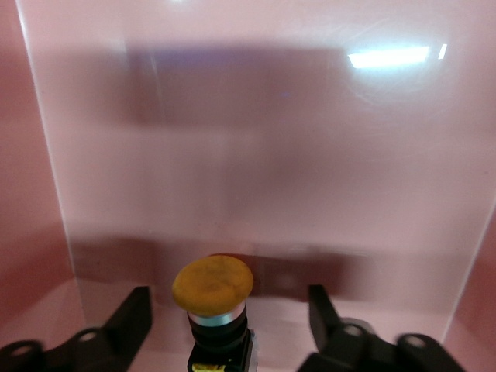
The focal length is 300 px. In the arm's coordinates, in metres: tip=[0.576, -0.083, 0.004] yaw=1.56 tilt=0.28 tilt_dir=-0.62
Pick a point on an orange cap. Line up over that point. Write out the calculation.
Orange cap: pixel (213, 282)
Spot straight below the gripper: (230, 296)
Gap right in the picture ~ -0.005 m
Gap up in the picture ~ 0.018 m
Picture right, in the arm's axes = (cos(yaw), sin(yaw)) = (cos(1.56), sin(1.56)) = (0.011, 1.000)
Picture up, in the arm's axes = (-sin(yaw), cos(yaw)) = (-1.000, 0.011)
Move = gap right * picture right + gap up * picture up = -0.005 * (0.011, 1.000) + 0.018 * (-1.000, 0.011) = (-0.018, -0.005) m
Goal = tip + move = (0.576, -0.083) + (-0.018, -0.005) = (0.558, -0.088) m
Length of the move = sqrt((-0.018)**2 + (-0.005)**2) = 0.019 m
Lined up to begin with (within 0.02 m)? 0.019 < 0.02, so yes
